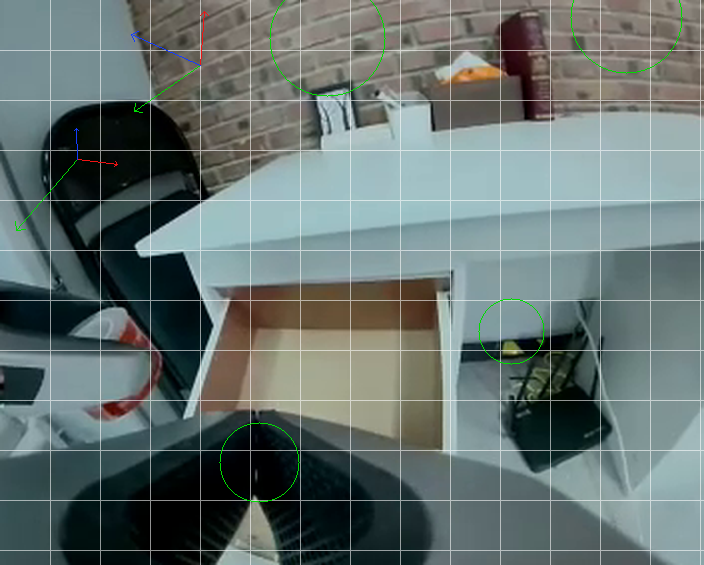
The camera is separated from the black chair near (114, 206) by 46.9 cm.
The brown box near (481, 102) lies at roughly 59.2 cm from the camera.
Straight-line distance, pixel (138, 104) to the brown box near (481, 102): 76.2 cm.
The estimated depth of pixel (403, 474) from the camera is 7.0 cm.
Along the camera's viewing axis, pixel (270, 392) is 42.0 cm out.
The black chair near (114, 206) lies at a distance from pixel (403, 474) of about 65.5 cm.
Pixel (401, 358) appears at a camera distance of 42.1 cm.
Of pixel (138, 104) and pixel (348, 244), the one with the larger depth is pixel (138, 104).
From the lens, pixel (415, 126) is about 62.8 cm away.
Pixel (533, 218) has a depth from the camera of 29.6 cm.
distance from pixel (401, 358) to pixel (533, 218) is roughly 23.4 cm
